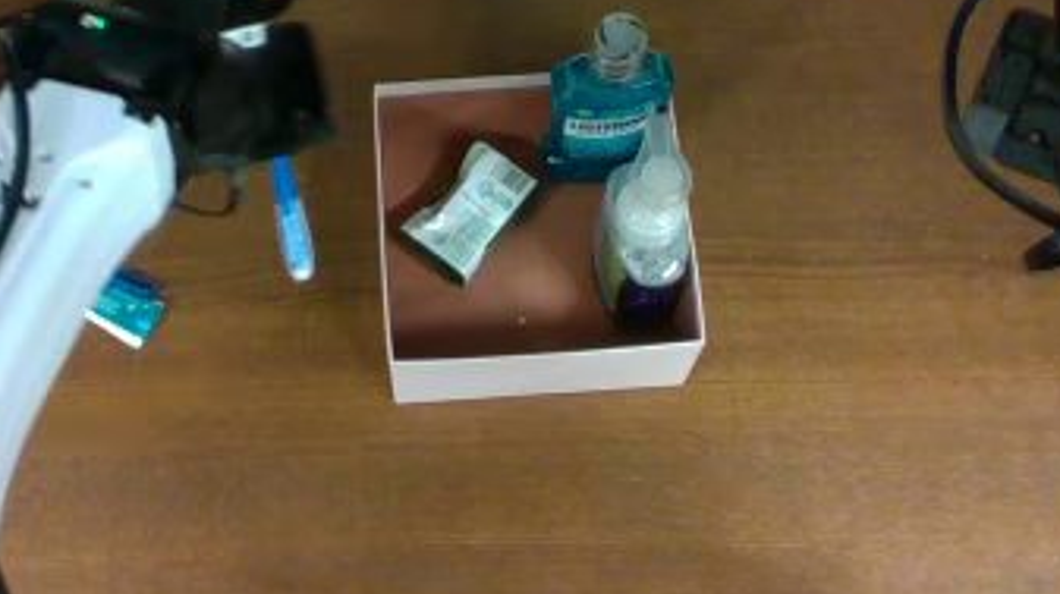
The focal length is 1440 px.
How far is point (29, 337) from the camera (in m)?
0.48
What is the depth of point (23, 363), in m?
0.48
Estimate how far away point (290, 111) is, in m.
0.74
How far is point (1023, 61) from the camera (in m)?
0.65
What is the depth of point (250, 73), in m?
0.69
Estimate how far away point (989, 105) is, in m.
0.66
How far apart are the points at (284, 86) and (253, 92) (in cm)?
5.3
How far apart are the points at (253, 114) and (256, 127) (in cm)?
1.7
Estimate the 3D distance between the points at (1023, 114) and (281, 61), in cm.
35.8
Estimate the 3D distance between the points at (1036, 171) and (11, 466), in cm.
44.9
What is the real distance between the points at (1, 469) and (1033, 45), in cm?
47.7
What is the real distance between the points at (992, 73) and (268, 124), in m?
0.35
